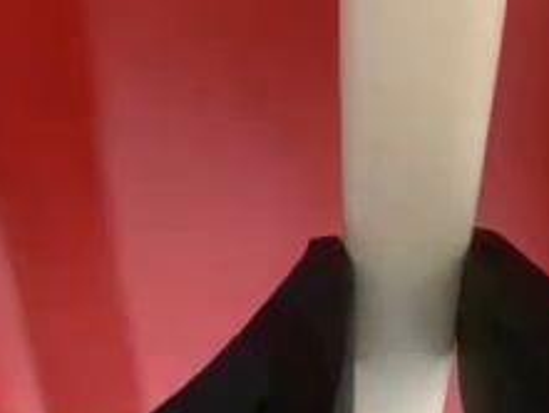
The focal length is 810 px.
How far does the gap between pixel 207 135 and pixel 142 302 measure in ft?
0.111

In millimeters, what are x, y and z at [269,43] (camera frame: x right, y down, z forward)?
(-1, -24, 117)

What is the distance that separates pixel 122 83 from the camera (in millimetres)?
118

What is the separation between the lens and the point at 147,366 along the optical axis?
0.149m

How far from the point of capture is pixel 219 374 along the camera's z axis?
6.9 centimetres

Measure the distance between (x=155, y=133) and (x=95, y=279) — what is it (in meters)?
0.029

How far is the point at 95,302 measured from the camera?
13.9cm

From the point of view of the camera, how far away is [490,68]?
0.277 feet

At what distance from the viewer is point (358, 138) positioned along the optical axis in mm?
88

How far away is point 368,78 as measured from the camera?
0.275 ft

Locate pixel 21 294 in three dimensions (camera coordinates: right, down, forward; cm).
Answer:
(-4.2, 1.4, 13.6)

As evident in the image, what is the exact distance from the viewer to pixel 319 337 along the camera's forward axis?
75 mm

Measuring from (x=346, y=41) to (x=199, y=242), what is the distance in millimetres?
60

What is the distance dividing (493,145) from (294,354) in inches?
2.80

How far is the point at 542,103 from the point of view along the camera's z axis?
127mm

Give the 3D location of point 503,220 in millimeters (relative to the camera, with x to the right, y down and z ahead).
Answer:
(40, 2, 139)

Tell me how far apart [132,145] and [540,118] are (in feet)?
0.215
